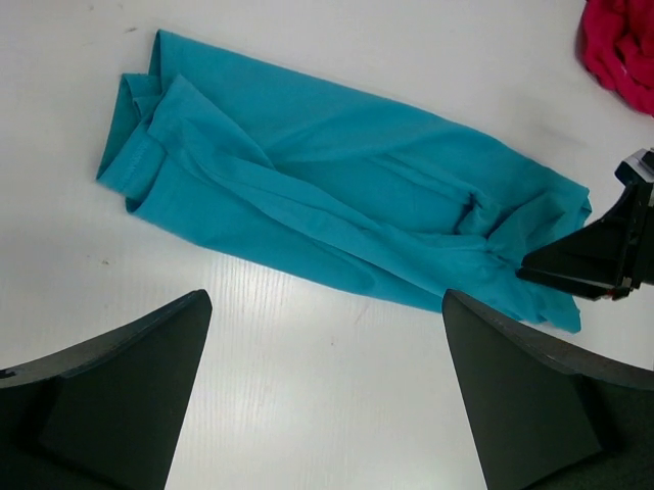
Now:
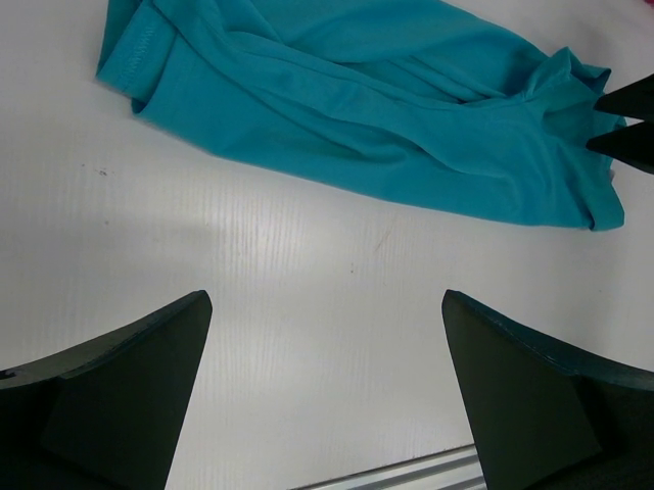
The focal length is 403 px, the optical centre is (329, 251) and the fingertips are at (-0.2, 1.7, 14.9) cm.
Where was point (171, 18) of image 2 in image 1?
[161, 142]
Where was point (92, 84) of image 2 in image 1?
[93, 185]
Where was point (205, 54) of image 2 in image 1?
[191, 171]
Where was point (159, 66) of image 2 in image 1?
[152, 175]
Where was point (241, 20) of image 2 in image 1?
[226, 141]
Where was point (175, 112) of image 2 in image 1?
[164, 211]
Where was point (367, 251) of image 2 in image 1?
[346, 325]
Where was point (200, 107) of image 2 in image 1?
[187, 207]
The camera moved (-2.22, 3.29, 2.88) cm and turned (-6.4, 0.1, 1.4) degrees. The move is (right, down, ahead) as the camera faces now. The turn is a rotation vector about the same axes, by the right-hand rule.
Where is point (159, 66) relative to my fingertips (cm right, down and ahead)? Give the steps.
In image 1: (152, 175)
Lens distortion: small
Corrected for the turn = (152, 175) rotated by (6.4, -0.1, -1.4) degrees = (144, 132)
Parallax in y = 132 - 66 = 66 px
Pixels from centre = 132 - 251 = -119 px
Depth = (focal length * move down - pixels from centre * move ahead) / parallax = (403 * 3.29 - (-119) * 2.88) / 66 = (1325.87 - (-342.72)) / 66 = 1668.59 / 66 = 25.3 cm
Right of the camera: about -10.8 cm
Down from the camera: about -11.8 cm
Offset = (right, down, depth) - fingertips = (-10.8, -11.8, 25.3) - (-0.2, 1.7, 14.9) = (-10.6, -13.5, 10.4) cm
Between the fingers? no
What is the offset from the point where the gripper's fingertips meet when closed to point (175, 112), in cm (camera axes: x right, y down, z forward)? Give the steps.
In image 1: (164, 211)
Lens distortion: small
Corrected for the turn = (164, 211) rotated by (6.4, -0.1, -1.4) degrees = (159, 169)
Parallax in y = 169 - 112 = 57 px
Pixels from centre = 169 - 251 = -82 px
Depth = (focal length * move down - pixels from centre * move ahead) / parallax = (403 * 3.29 - (-82) * 2.88) / 57 = (1325.87 - (-236.16)) / 57 = 1562.03 / 57 = 27.4 cm
Right of the camera = (x - centre x) * depth / focal length = (175 - 329) * 27.4 / 403 = -10.5 cm
Down from the camera = (y - centre y) * depth / focal length = (112 - 251) * 27.4 / 403 = -9.5 cm
Offset = (right, down, depth) - fingertips = (-10.5, -9.5, 27.4) - (-0.2, 1.7, 14.9) = (-10.3, -11.2, 12.5) cm
Between the fingers? no
